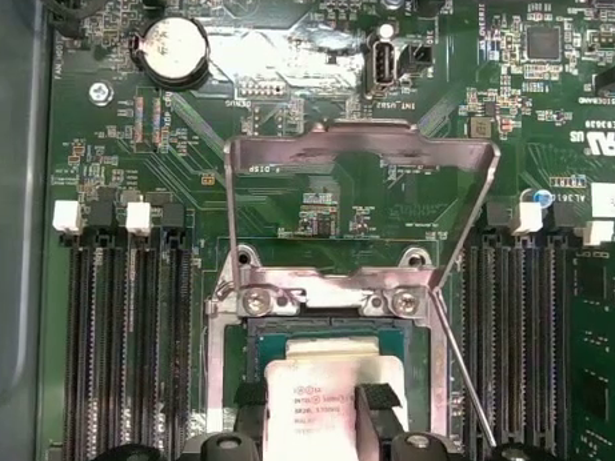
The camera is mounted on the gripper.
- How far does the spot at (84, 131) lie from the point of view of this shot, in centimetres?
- around 16.5 centimetres
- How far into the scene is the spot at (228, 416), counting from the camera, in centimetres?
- around 16.8 centimetres
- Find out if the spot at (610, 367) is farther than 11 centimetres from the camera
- yes
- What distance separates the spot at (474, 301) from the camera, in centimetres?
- around 17.3 centimetres
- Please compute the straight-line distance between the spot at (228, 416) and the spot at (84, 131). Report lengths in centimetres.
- around 10.2 centimetres
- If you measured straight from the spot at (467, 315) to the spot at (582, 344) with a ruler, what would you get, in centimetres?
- around 3.4 centimetres
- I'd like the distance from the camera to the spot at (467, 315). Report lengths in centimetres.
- around 17.3 centimetres
